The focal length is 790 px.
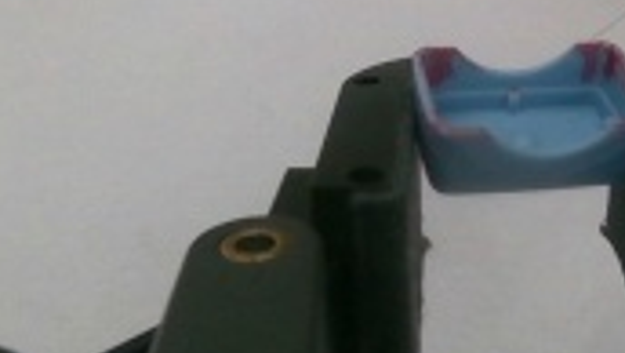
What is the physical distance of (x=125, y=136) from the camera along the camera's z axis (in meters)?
0.211

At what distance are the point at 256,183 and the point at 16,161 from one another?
0.201 feet

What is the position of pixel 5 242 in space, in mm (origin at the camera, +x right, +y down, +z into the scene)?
(-68, 15, 196)

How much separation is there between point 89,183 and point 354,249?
0.477 feet

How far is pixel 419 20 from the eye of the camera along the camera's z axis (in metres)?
0.223

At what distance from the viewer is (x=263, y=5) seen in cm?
23.7

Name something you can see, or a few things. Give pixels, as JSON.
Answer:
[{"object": "blue cap", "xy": [532, 118]}]

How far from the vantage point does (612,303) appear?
0.157m

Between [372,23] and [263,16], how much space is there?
0.032 m

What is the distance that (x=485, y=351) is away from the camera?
156 mm

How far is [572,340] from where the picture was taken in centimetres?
15.4

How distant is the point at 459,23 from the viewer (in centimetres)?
21.9

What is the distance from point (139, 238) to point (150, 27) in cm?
7.4

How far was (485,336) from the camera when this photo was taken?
15.8 centimetres

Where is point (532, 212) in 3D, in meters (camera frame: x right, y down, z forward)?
(0.051, 0.008, 0.175)
